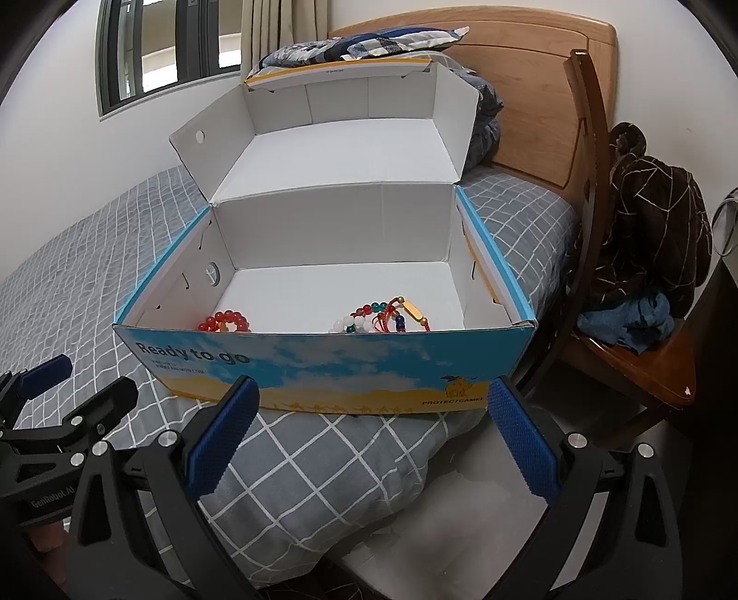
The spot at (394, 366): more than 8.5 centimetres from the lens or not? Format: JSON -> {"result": true}
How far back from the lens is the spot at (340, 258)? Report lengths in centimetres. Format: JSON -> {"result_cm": 39.1}
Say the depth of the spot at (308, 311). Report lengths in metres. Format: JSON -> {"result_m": 0.333}
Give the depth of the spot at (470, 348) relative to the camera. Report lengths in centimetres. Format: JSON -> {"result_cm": 16.7}
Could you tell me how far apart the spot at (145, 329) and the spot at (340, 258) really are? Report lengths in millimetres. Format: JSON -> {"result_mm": 272}
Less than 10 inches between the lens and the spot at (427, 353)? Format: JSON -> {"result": true}
